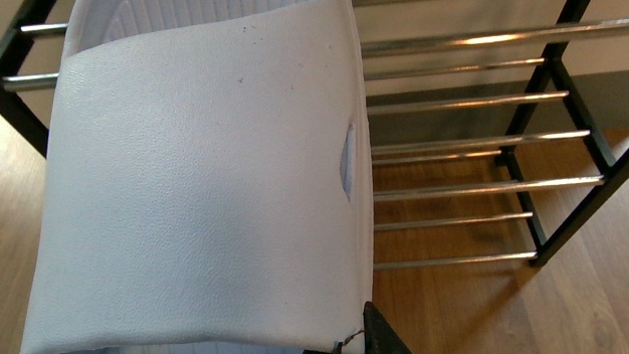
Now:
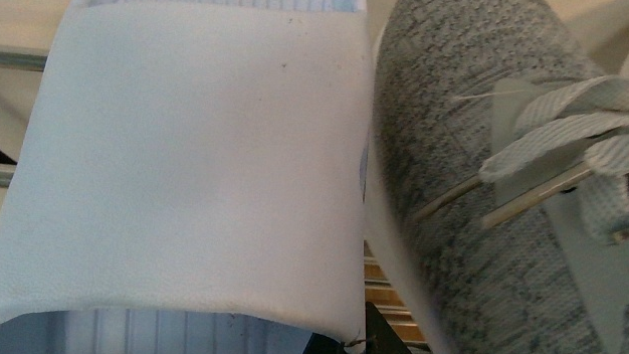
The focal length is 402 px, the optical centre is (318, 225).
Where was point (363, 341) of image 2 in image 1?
on the gripper
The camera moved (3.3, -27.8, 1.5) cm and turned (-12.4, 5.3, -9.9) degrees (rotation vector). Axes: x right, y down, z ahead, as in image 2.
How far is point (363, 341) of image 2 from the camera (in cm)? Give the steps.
Match in image 1: it moves with the camera, so can't triangulate
Depth ≈ 8.0 cm
